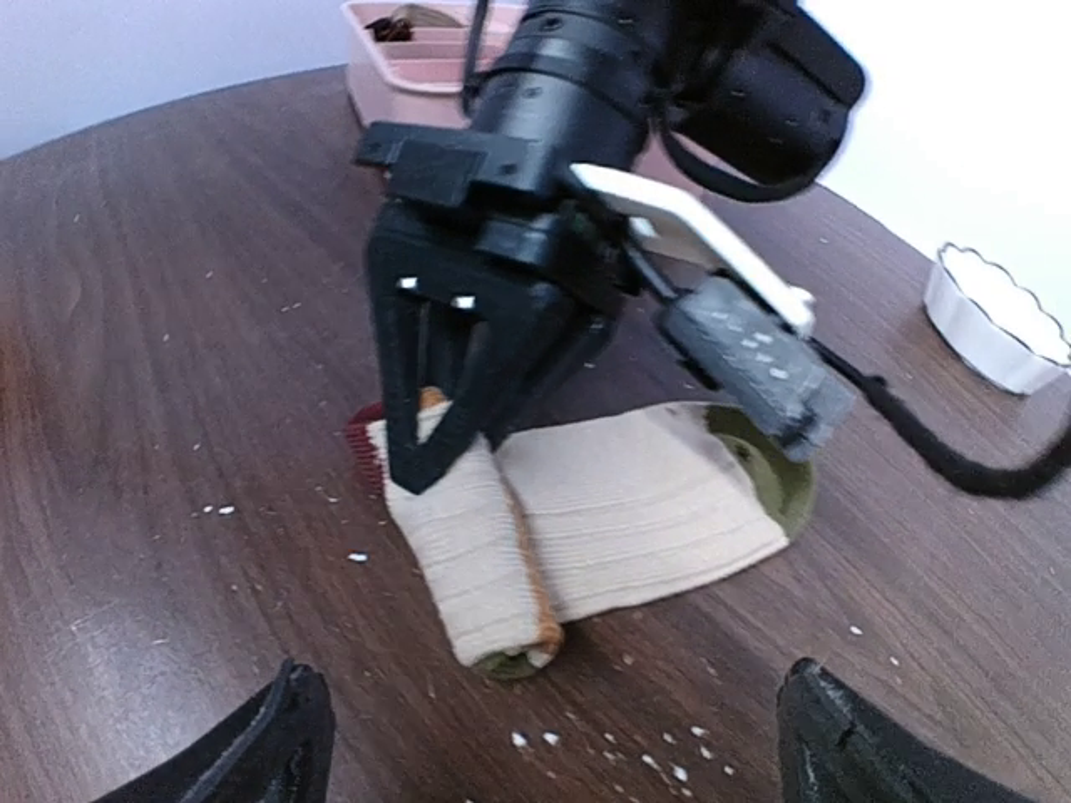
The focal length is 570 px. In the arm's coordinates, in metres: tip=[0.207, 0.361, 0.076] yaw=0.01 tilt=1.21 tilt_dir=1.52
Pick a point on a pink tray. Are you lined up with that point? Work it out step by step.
Pink tray: at (404, 82)
Spot straight below the gripper: (518, 756)
Offset right in the image: about -0.074 m
Offset up in the image: about 0.261 m
Image right, in the arm's axes = (cos(yaw), sin(yaw)) = (cos(0.01), sin(0.01)) = (1.000, 0.010)
Image up, in the arm's axes = (-sin(yaw), cos(yaw)) = (-0.010, 1.000)
Move = offset right * image right + offset up * image up = -0.074 * (1.000, 0.010) + 0.261 * (-0.010, 1.000) = (-0.077, 0.260) m
Target = tip + move = (0.207, 0.361) + (-0.077, 0.260) = (0.130, 0.621) m
Length of the move = sqrt((-0.077)^2 + 0.260^2) = 0.271 m
Lined up (within 0.02 m)? 0.271 >= 0.02, so no
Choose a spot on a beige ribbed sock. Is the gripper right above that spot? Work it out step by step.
Beige ribbed sock: at (593, 517)
Spot straight below the gripper: (518, 756)
Offset right in the image: about 0.025 m
Offset up in the image: about 0.082 m
Image right, in the arm's axes = (cos(yaw), sin(yaw)) = (cos(0.01), sin(0.01)) = (1.000, 0.010)
Image up, in the arm's axes = (-sin(yaw), cos(yaw)) = (-0.010, 1.000)
Move = offset right * image right + offset up * image up = 0.025 * (1.000, 0.010) + 0.082 * (-0.010, 1.000) = (0.024, 0.082) m
Target = tip + move = (0.207, 0.361) + (0.024, 0.082) = (0.231, 0.443) m
Length of the move = sqrt(0.024^2 + 0.082^2) = 0.085 m
Lined up (within 0.02 m)? 0.085 >= 0.02, so no
